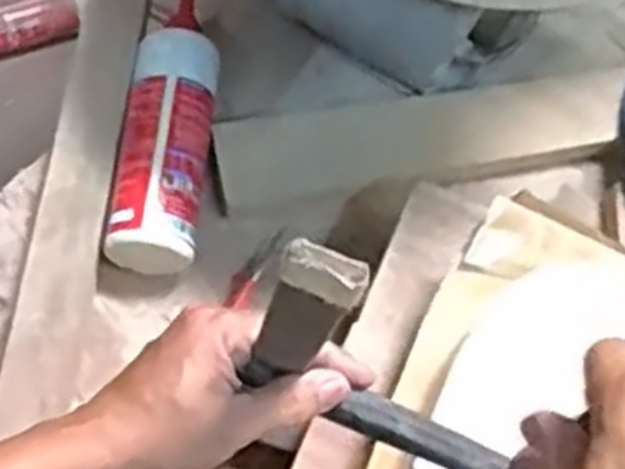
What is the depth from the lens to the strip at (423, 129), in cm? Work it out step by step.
Edge pixels: (216, 172), (617, 114)
Real span parallel to the image plane ≈ 31.5 cm
Apparent span = √((617 − 216)² + (172 − 114)²) = 405 px
Focal length ≈ 1020 px
Depth = focal length × real span / apparent span = 1020 × 31.5 / 405 = 79.3 cm
